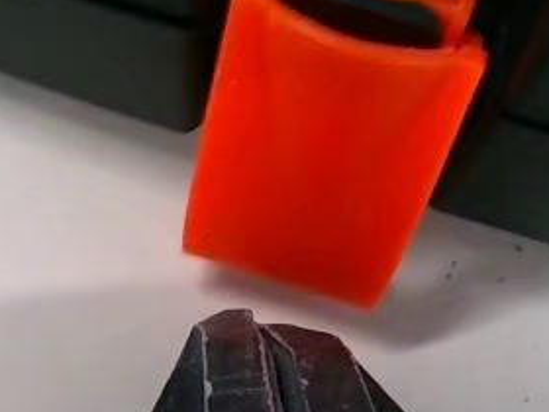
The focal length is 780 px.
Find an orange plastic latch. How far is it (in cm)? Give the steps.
Location: (334, 126)
Endpoints: (212, 89), (448, 155)
Apparent size = sqrt((448 - 212)**2 + (155 - 89)**2) = 245 px
Actual size ~ 2.7 cm
Distance = focal length * actual size / apparent size = 780 * 2.7 / 245 = 8.6 cm
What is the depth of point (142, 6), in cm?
9.0
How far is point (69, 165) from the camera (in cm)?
12.1
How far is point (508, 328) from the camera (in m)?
0.112
